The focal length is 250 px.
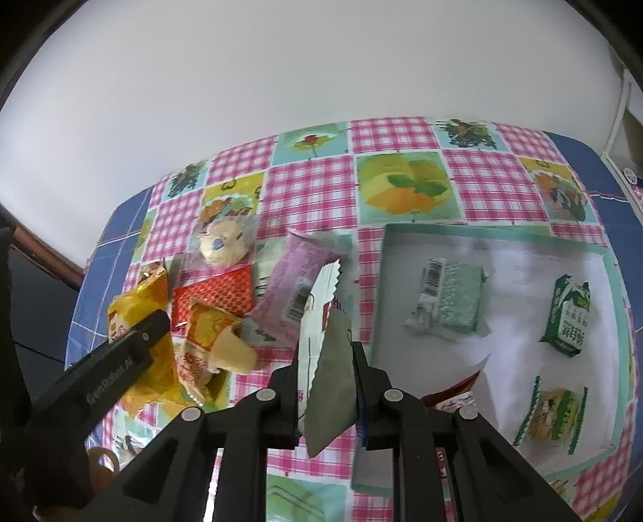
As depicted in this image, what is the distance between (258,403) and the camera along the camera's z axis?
70 mm

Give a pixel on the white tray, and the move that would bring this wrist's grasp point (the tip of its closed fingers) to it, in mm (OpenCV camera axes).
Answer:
[523,281], offset (193, -38, 58)

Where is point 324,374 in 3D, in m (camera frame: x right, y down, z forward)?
(-0.001, 0.032, 0.081)

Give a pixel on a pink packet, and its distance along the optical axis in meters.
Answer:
[299,289], 0.209 meters

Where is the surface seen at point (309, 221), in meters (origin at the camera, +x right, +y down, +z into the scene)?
(-0.019, -0.071, 0.278)

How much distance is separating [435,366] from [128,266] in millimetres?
507

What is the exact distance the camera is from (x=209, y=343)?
0.706ft

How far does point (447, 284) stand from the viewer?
0.605 feet

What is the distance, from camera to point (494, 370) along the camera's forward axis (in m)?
0.166

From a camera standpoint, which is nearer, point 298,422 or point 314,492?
point 298,422

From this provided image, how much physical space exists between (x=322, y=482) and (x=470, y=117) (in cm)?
52.8

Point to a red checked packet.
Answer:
(217, 295)

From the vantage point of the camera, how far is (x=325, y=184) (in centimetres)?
29.2

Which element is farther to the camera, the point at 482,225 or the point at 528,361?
the point at 482,225

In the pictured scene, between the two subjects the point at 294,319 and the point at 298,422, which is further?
the point at 294,319

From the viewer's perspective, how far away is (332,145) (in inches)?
12.51

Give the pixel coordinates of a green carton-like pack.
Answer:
[569, 317]

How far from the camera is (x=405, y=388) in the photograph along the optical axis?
184 mm

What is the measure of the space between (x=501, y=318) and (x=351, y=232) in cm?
17.6

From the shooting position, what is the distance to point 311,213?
0.281 meters

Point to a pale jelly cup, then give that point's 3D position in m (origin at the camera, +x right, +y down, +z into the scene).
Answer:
(225, 345), at (-0.089, 0.056, 0.203)

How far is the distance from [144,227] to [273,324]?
0.387 metres
